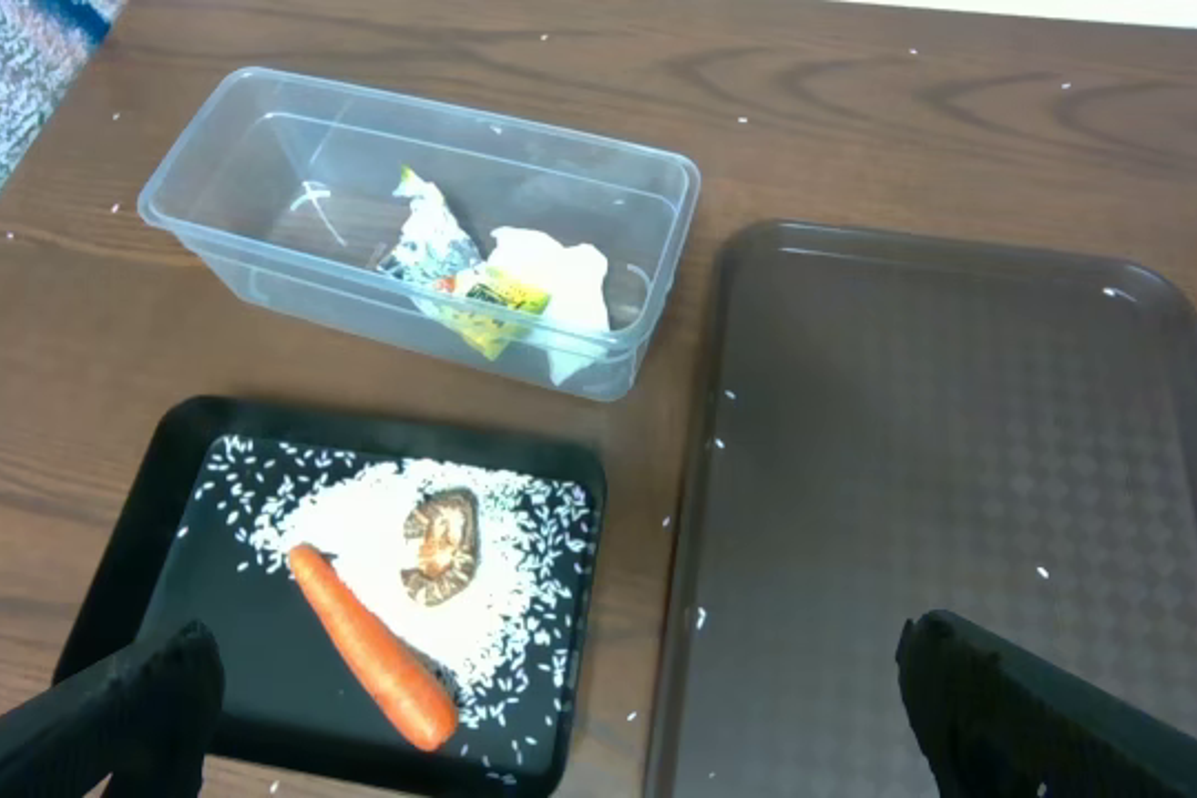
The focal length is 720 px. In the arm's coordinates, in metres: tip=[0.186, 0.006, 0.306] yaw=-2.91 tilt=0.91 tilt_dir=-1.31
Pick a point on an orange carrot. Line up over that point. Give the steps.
Orange carrot: pixel (411, 697)
Going straight down, the gripper lands at: (581, 721)
Gap right in the image ≈ -0.085 m
Gap up in the image ≈ 0.010 m
Image right, in the arm's axes = (cos(yaw), sin(yaw)) = (cos(-2.91), sin(-2.91)) = (-0.973, -0.230)
Image up, in the arm's axes = (-sin(yaw), cos(yaw)) = (0.230, -0.973)
Move = gap right × image right + gap up × image up = -0.085 × (-0.973, -0.230) + 0.010 × (0.230, -0.973) = (0.085, 0.010) m
Goal = tip + move = (0.186, 0.006) + (0.085, 0.010) = (0.271, 0.016) m
Distance to move = √(0.085² + 0.010²) = 0.086 m
Lined up before the move (within 0.02 m)? 0.086 ≥ 0.02, so no
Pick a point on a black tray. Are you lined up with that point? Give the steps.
Black tray: pixel (302, 721)
Going straight down, the gripper lands at: (581, 721)
Gap right in the image ≈ -0.149 m
Gap up in the image ≈ -0.001 m
Image right, in the arm's axes = (cos(yaw), sin(yaw)) = (cos(-2.91), sin(-2.91)) = (-0.973, -0.230)
Image up, in the arm's axes = (-sin(yaw), cos(yaw)) = (0.230, -0.973)
Move = gap right × image right + gap up × image up = -0.149 × (-0.973, -0.230) + (-0.001) × (0.230, -0.973) = (0.145, 0.035) m
Goal = tip + move = (0.186, 0.006) + (0.145, 0.035) = (0.331, 0.041) m
Distance to move = √(0.145² + 0.035²) = 0.149 m
Lined up (within 0.02 m)? 0.149 ≥ 0.02, so no
